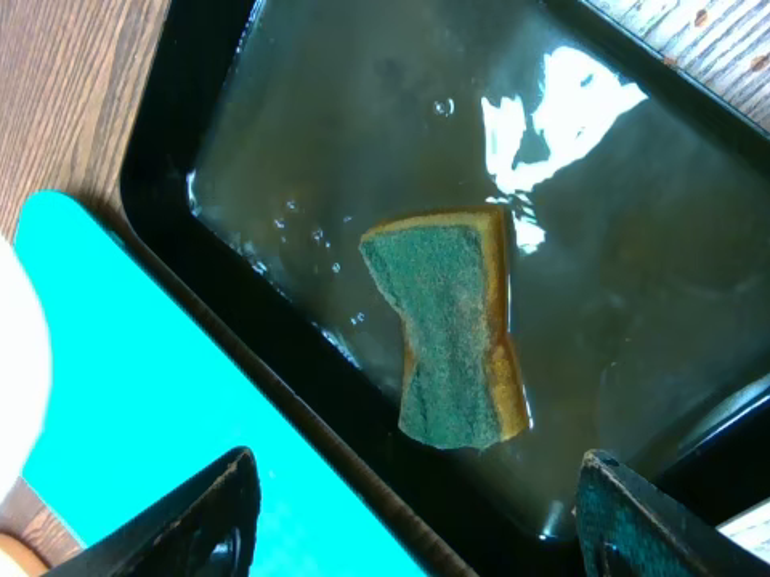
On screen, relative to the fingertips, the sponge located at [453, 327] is higher.
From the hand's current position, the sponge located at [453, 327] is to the right.
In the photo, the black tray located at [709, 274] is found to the right of the gripper.
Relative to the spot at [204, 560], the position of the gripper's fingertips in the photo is higher.
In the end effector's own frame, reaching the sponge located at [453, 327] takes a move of 0.5 inches to the right, 1.1 inches down and 4.2 inches forward.
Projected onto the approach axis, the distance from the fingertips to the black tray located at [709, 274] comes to 3.6 inches.
